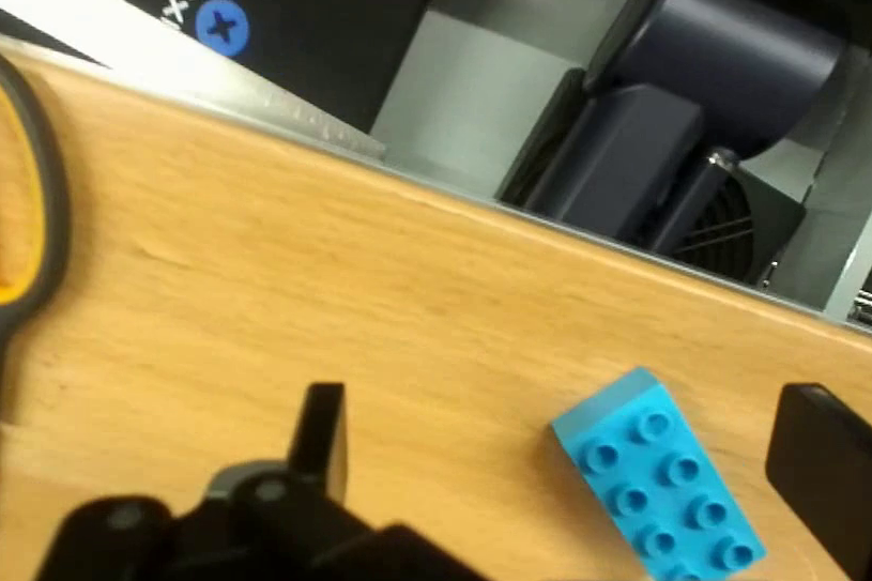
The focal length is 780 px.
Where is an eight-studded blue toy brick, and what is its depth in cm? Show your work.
Position in the image: (633, 448)
Edge pixels: (612, 518), (706, 457)
Size in the image = sqrt((706 - 612)^2 + (518 - 457)^2) = 112 px
Real size ≈ 3.1 cm
Depth = focal length * real size / size in the image = 780 * 3.1 / 112 = 21.6 cm
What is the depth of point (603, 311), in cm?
22.2
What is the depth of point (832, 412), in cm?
14.2
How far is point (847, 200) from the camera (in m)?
0.346
